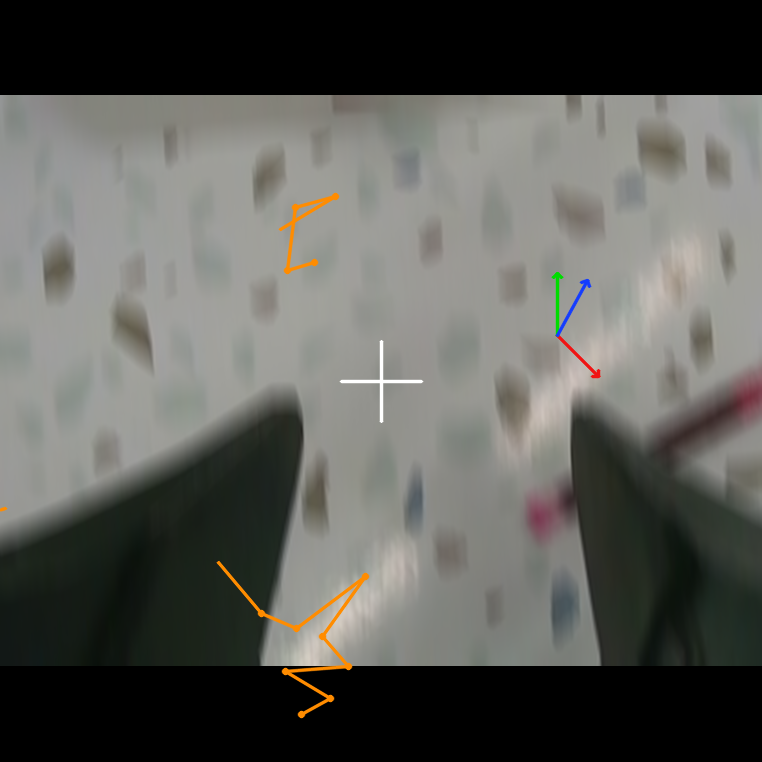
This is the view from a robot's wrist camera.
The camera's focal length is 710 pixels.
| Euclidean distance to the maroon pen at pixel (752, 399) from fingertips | 0.124 meters |
